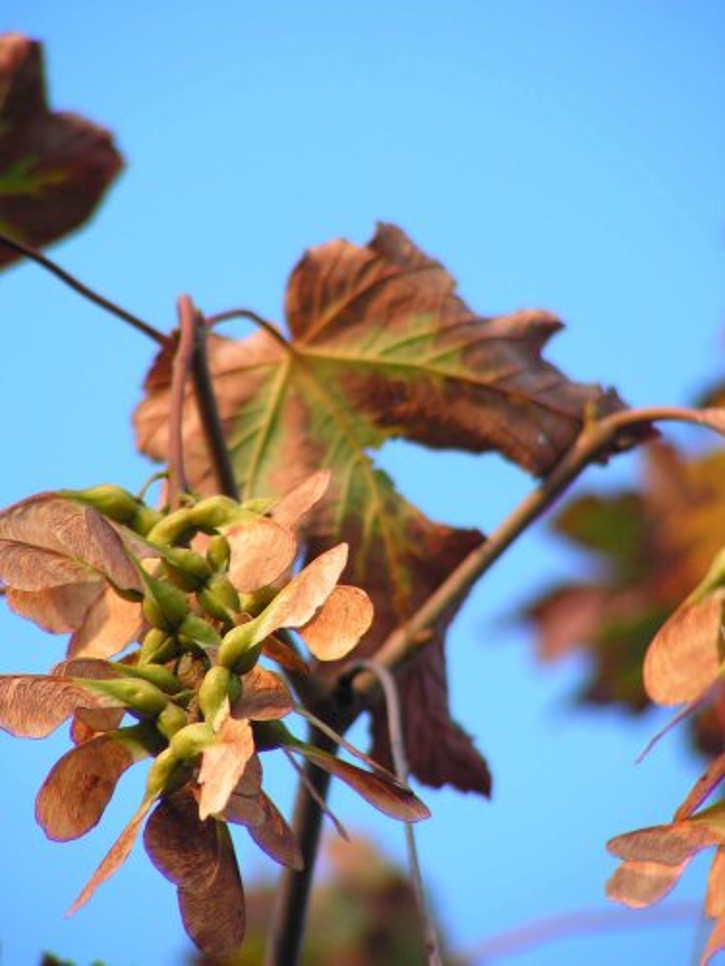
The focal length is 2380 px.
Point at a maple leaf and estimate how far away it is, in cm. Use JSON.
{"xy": [364, 402], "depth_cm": 49.6}
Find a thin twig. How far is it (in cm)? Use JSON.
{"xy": [178, 398], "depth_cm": 38.7}
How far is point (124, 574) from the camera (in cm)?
31.5
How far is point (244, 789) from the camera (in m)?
0.298
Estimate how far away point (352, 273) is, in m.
0.497
